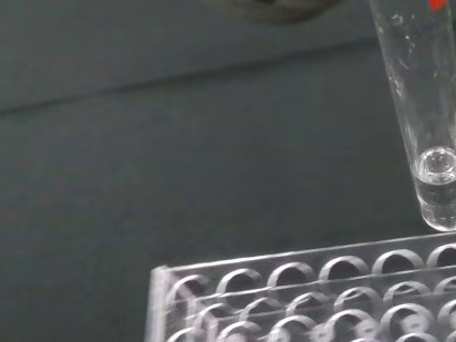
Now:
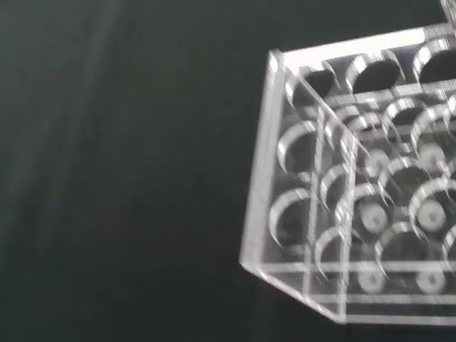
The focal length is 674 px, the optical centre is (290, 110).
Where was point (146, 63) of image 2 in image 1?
[17, 249]
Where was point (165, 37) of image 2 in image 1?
[36, 224]
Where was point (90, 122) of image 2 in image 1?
out of view
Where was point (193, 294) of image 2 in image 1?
out of view
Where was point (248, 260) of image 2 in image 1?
out of view
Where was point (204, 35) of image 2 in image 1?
[74, 225]
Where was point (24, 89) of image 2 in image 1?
out of view
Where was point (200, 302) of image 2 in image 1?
out of view
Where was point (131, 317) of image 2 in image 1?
out of view
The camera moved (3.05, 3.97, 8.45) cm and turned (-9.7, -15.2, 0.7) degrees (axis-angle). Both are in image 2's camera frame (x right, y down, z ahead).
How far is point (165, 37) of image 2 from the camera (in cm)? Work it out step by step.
Match in image 1: (36, 224)
Lens distortion: small
Without the rotation = (36, 224) rotated by (9.7, 15.2, -0.7) degrees = (229, 107)
Disparity in y = 107 − 37 = 70 px
Pixels from centre = 107 − 110 = -3 px
Depth = (focal length × move down − pixels from centre × move ahead) / disparity = (674 × 3.97 − (-3) × 8.45) / 70 = (2675.78 − (-25.35)) / 70 = 2701.13 / 70 = 38.6 cm
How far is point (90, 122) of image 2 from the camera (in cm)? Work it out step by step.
Match in image 1: out of view, so can't triangulate
Depth by eye ≈ 38.9 cm
